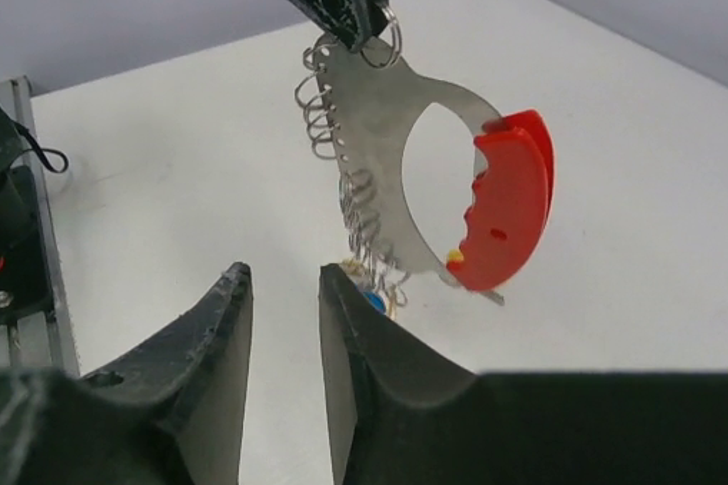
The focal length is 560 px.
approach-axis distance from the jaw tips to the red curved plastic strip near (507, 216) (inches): 1.8
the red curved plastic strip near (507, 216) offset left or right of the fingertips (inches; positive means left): -3.1
